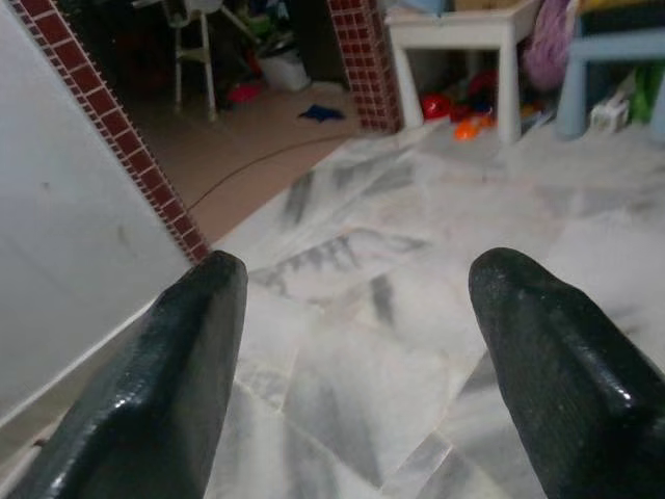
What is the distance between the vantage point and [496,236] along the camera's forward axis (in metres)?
1.074

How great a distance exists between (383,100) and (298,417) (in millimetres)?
1161

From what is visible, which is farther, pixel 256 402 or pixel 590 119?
pixel 590 119

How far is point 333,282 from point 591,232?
25.17 inches

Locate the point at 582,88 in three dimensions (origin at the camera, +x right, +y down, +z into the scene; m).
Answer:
(0.716, -0.446, 1.203)

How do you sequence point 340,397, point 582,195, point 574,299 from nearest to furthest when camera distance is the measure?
1. point 574,299
2. point 340,397
3. point 582,195

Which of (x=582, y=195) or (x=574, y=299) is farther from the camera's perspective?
(x=582, y=195)

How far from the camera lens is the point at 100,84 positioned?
2.930 ft

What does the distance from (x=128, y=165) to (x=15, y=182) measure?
8.66 inches

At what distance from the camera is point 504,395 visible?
87 millimetres

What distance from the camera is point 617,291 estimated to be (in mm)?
863

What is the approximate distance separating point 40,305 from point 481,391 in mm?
966

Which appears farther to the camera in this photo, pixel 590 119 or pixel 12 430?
pixel 590 119

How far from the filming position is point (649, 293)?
0.842 m

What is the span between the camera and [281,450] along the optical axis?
0.825 meters

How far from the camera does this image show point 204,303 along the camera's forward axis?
0.071 m

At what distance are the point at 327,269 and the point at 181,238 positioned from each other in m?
0.402

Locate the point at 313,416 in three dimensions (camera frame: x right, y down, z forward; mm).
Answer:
(-42, 354, 857)

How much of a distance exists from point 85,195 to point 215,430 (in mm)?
1042

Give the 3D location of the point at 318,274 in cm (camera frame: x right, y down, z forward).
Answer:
(-4.2, 8.5, 114.7)

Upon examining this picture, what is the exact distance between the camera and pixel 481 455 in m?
0.729

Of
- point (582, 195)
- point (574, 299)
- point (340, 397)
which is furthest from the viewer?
point (582, 195)

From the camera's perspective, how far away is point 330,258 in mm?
1186
